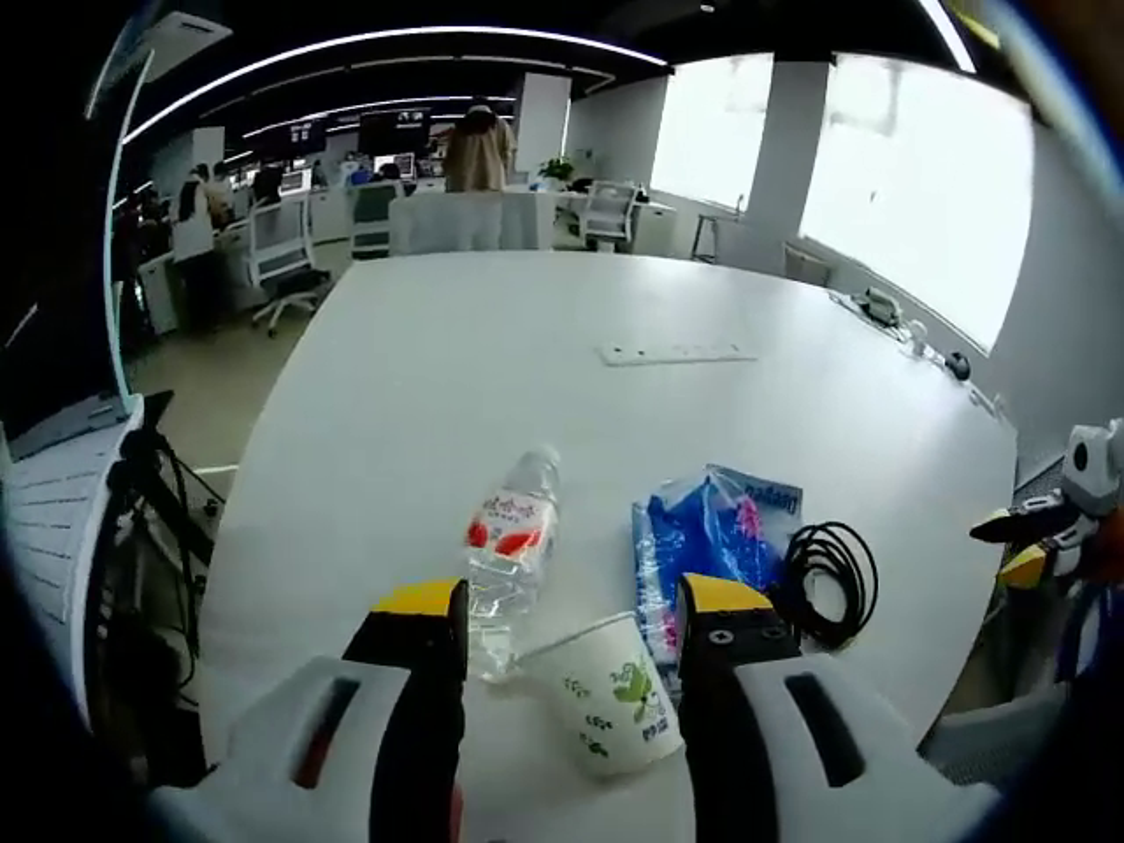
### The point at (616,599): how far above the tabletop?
0 mm

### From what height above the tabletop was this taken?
240 mm

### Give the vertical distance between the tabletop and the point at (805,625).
20 mm

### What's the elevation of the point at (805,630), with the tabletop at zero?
15 mm

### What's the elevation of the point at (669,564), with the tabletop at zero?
24 mm

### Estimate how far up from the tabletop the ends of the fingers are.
123 mm

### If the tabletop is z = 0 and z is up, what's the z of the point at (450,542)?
0 mm

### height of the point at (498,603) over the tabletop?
49 mm

